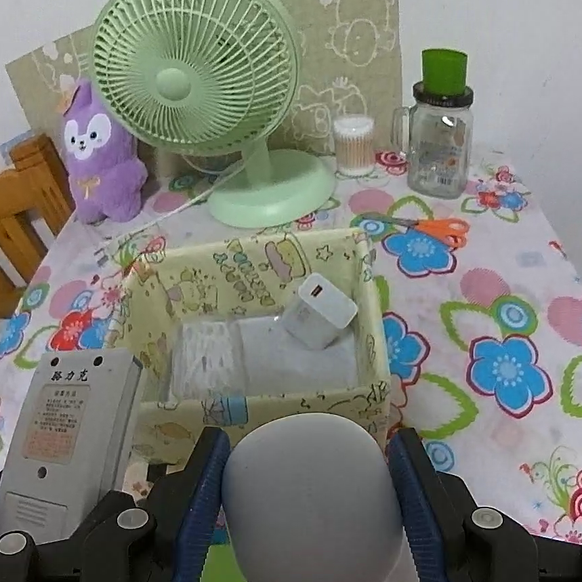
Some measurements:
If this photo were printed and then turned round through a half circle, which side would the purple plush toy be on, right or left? Right
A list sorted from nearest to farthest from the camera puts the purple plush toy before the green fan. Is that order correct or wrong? Wrong
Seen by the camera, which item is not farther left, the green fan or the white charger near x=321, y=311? The white charger
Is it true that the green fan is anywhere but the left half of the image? No
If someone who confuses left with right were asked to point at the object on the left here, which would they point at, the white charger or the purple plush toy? The white charger
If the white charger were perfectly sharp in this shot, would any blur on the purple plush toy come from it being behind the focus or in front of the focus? Behind the focus
